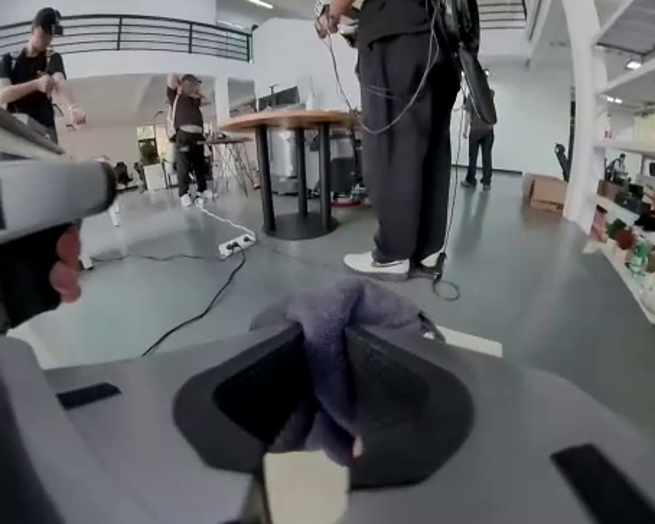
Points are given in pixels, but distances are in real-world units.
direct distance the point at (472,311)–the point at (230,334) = 878 millimeters
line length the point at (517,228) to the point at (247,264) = 1889 millimeters
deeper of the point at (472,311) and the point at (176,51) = the point at (176,51)
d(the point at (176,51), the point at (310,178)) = 4519 millimeters
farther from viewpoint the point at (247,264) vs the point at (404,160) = the point at (247,264)
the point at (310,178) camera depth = 2034 millimeters
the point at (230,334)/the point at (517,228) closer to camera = the point at (230,334)
